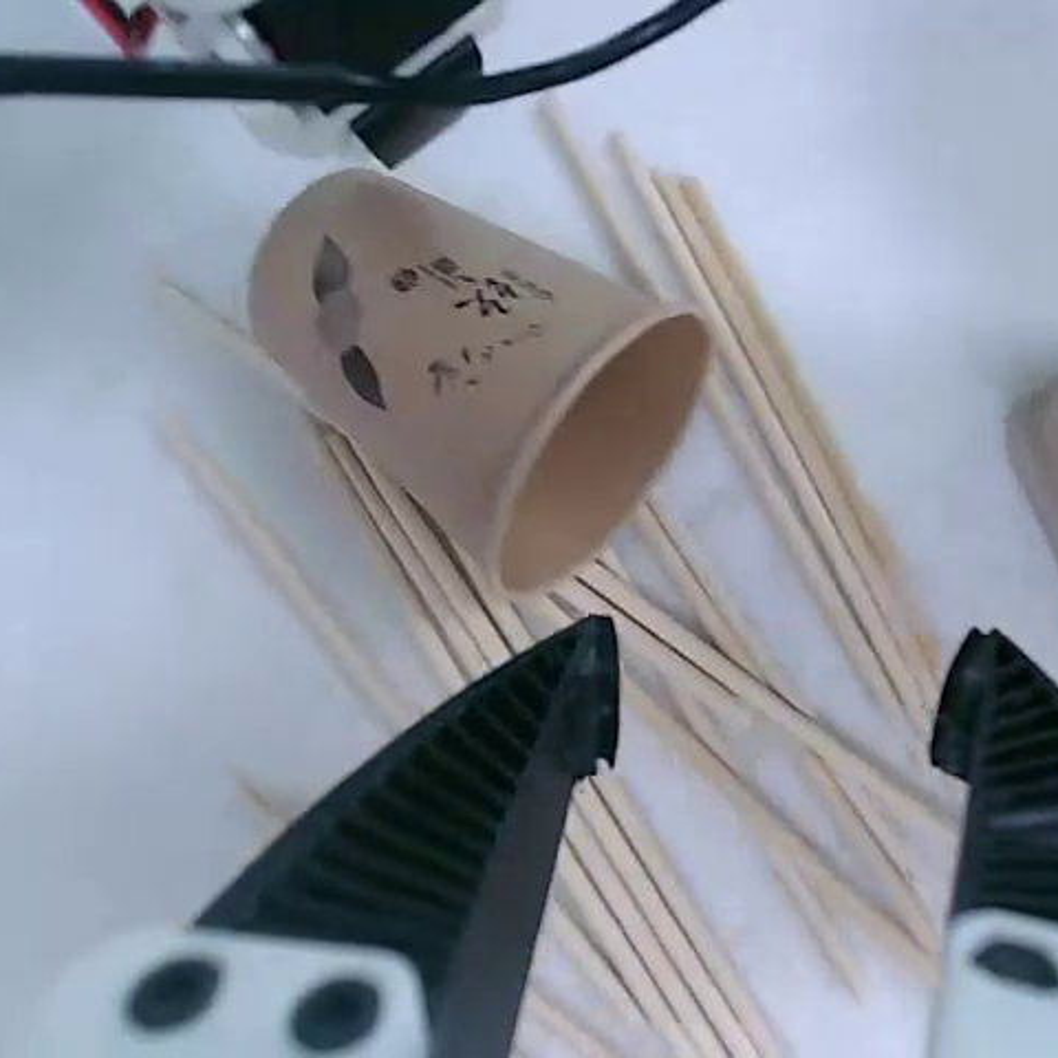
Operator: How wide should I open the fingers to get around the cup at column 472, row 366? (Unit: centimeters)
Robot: about 5.5 centimeters
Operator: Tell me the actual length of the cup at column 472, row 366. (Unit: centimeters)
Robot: about 9.9 centimeters
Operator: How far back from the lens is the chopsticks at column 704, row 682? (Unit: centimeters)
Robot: about 24.7 centimeters
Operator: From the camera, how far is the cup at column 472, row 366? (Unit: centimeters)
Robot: about 17.8 centimeters
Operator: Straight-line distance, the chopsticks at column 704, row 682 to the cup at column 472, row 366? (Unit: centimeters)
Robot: about 10.5 centimeters
